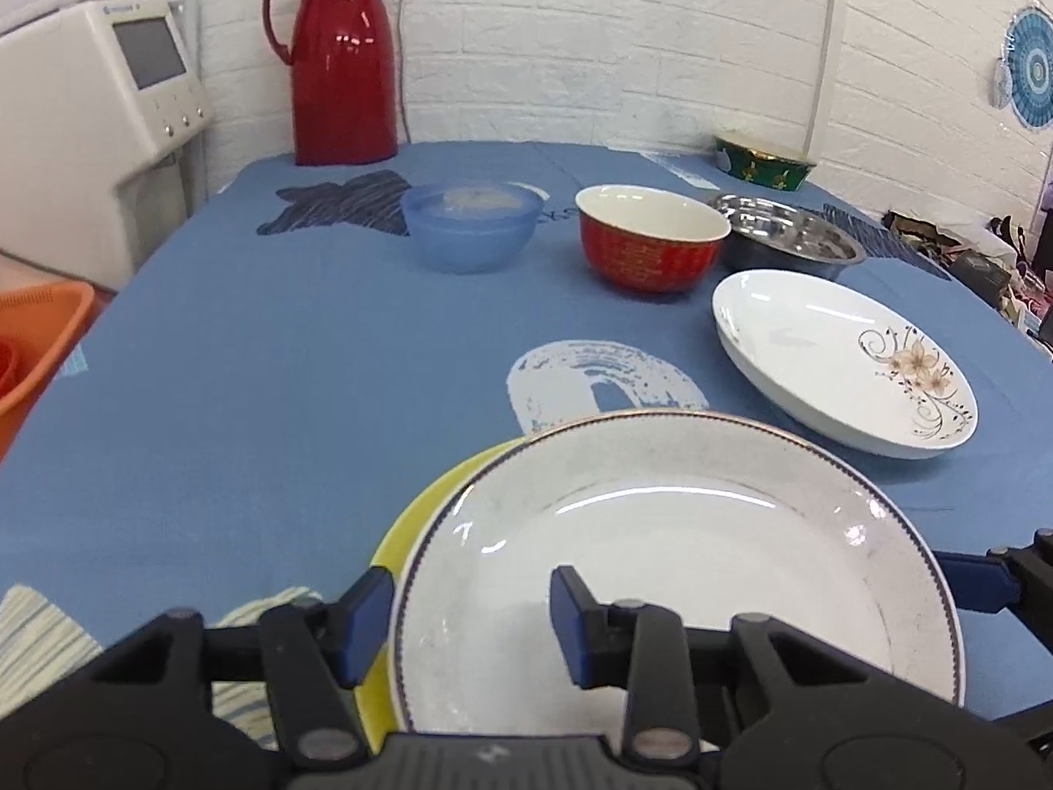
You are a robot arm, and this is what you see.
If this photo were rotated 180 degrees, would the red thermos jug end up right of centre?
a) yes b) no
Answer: a) yes
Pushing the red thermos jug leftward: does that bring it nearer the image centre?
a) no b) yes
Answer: a) no
